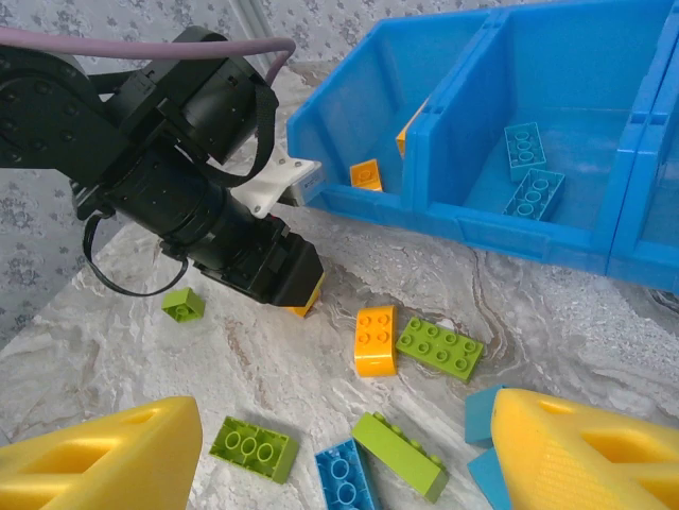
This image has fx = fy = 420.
If this photo were flipped top-to-bottom, on which side would the containers located at (530, 240) appear, right or left?

right

In this photo, which way should my eyes move to go from the loose legos to the small green cube located at (181, 305), right or left?

left

Which appears later when sweeping across the photo from left to right, the small green cube located at (181, 305) or the loose legos?

the loose legos

Suppose the containers located at (530, 240) gets flicked horizontally so it crosses the whole picture before leaving. Does it go left or right?

left

